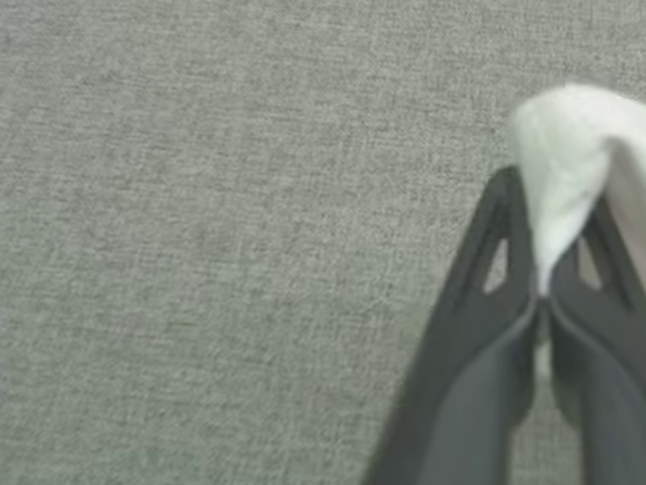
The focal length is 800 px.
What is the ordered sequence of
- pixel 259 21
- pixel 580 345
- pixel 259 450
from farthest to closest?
pixel 259 21, pixel 259 450, pixel 580 345

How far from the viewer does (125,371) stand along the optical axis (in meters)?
0.16

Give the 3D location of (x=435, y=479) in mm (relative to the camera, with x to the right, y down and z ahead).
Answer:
(9, 18, 64)

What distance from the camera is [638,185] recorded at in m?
0.08

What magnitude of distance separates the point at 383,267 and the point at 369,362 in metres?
0.02

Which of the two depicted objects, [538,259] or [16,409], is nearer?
[538,259]

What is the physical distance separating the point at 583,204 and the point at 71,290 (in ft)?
0.39

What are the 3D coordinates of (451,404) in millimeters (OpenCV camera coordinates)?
(11, 14, 69)

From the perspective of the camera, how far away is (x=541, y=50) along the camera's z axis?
0.585 feet

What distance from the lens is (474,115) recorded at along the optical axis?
6.81 inches

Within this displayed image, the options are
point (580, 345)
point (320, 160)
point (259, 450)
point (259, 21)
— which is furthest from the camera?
point (259, 21)

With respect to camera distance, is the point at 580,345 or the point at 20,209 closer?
the point at 580,345

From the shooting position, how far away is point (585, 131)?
81mm

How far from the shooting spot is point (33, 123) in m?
0.19

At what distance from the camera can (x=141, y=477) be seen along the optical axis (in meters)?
0.15

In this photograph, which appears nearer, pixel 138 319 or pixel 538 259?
pixel 538 259

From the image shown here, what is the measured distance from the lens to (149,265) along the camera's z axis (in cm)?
17.0

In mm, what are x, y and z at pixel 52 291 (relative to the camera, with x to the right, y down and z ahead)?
(-51, 9, 172)

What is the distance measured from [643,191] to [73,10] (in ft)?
0.55

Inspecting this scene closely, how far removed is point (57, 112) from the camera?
19.2 cm

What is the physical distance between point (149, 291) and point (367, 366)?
46 millimetres

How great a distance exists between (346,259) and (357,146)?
0.088 feet
